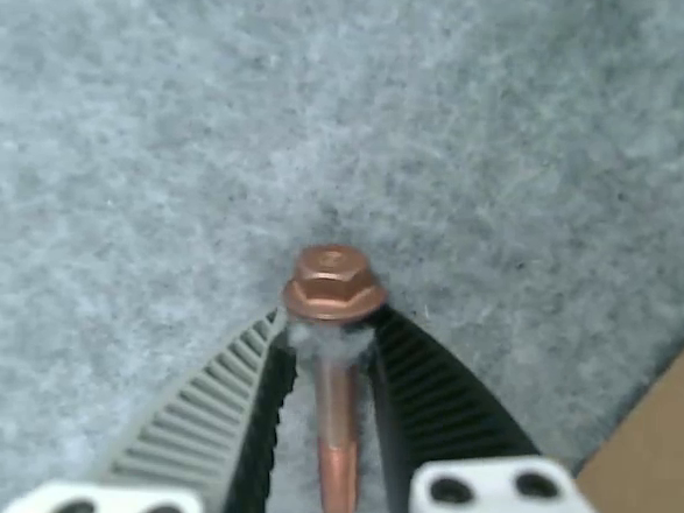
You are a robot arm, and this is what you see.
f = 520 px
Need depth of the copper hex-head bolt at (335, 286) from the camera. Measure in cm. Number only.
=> 10.1
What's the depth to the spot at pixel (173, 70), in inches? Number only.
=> 3.9
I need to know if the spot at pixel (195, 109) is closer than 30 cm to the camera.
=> Yes
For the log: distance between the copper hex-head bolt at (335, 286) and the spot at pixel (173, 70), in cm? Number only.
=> 5.0
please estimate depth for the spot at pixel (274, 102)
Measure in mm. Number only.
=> 101
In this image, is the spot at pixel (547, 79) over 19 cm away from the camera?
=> No
